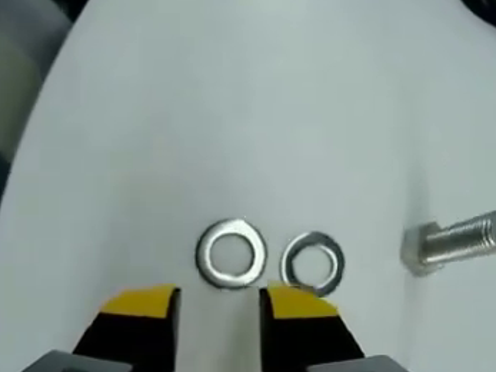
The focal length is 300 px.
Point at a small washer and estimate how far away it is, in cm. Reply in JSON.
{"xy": [235, 226], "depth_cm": 15.1}
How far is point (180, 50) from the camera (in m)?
0.198
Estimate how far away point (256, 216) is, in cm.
15.4
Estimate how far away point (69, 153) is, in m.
0.169
